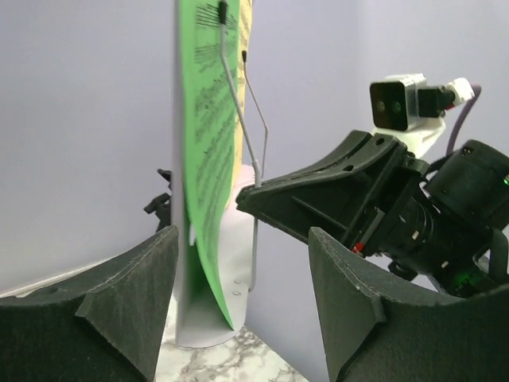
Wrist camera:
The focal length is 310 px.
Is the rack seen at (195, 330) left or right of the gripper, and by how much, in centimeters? 3.0 to the left
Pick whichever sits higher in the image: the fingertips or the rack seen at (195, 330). the fingertips
